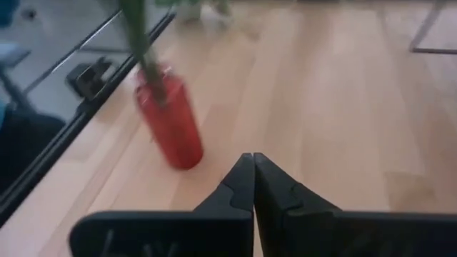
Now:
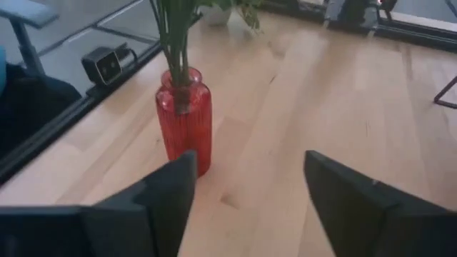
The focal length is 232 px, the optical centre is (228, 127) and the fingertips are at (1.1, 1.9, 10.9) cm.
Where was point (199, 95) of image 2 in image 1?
[173, 86]
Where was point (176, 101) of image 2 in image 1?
[153, 97]
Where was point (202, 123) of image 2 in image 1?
[182, 112]
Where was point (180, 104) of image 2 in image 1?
[158, 99]
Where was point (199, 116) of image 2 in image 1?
[178, 107]
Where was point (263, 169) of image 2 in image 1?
[253, 147]
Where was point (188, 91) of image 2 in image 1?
[162, 85]
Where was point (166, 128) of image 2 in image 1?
[152, 124]
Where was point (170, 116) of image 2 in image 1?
[151, 112]
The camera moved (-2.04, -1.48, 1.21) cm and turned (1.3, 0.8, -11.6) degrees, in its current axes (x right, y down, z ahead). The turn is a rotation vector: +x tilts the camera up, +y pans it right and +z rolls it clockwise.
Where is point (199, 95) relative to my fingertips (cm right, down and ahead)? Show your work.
In image 1: (173, 86)
Lens distortion: small
Without the rotation = (173, 86) rotated by (-1.3, -0.8, 11.6) degrees = (179, 81)
Shift in x = 179 - 199 = -20 px
Pixels from centre = 179 - 228 = -49 px
Depth = (focal length × move right - pixels from centre × move ahead) / shift = (232 × (-2.04) - (-49) × 1.21) / (-20) = (-473.28 - (-59.29)) / (-20) = -413.99 / (-20) = 20.7 cm
Right of the camera = (x - centre x) × depth / focal length = (199 - 228) × 20.7 / 232 = -2.6 cm
Down from the camera = (y - centre y) × depth / focal length = (95 - 127) × 20.7 / 232 = -2.9 cm
Offset = (right, down, depth) - fingertips = (-2.6, -2.9, 20.7) - (1.1, 1.9, 10.9) = (-3.7, -4.8, 9.8) cm
If I closed now, would that point be between the fingertips? no
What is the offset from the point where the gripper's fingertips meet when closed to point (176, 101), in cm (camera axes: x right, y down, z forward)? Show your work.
In image 1: (153, 97)
Lens distortion: small
Without the rotation = (153, 97) rotated by (-1.3, -0.8, 11.6) degrees = (157, 87)
Shift in x = 157 - 176 = -19 px
Pixels from centre = 157 - 228 = -71 px
Depth = (focal length × move right - pixels from centre × move ahead) / shift = (232 × (-2.04) - (-71) × 1.21) / (-19) = (-473.28 - (-85.91)) / (-19) = -387.37 / (-19) = 20.4 cm
Right of the camera = (x - centre x) × depth / focal length = (176 - 228) × 20.4 / 232 = -4.6 cm
Down from the camera = (y - centre y) × depth / focal length = (101 - 127) × 20.4 / 232 = -2.3 cm
Offset = (right, down, depth) - fingertips = (-4.6, -2.3, 20.4) - (1.1, 1.9, 10.9) = (-5.7, -4.2, 9.5) cm
If I closed now, would that point be between the fingertips? no
